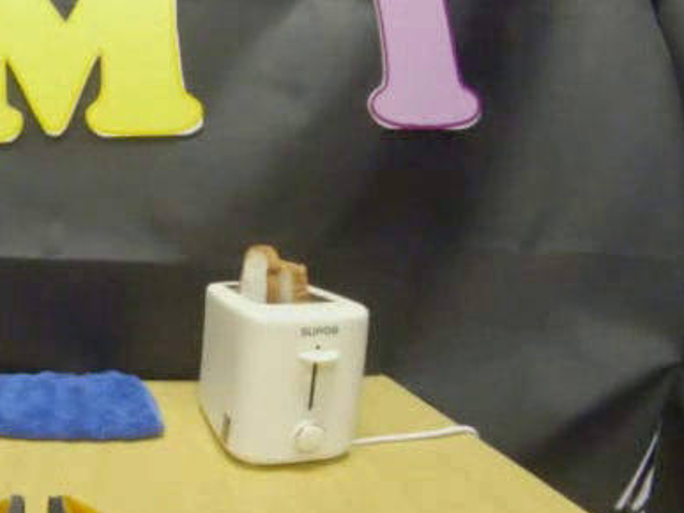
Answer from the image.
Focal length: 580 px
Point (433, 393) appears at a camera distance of 76.1cm.
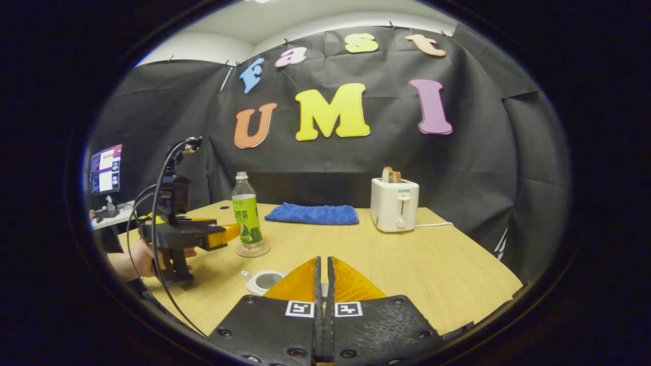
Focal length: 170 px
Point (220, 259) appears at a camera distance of 28.4cm.
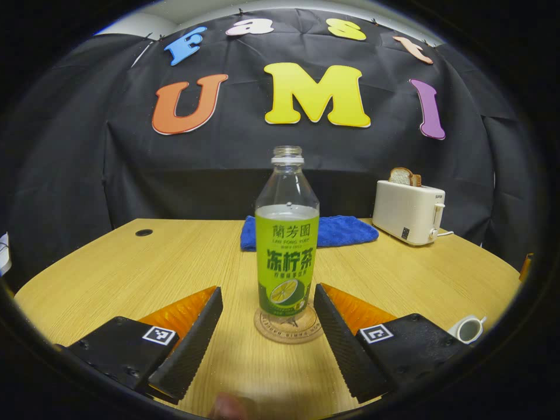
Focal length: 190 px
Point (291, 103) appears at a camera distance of 46.9cm.
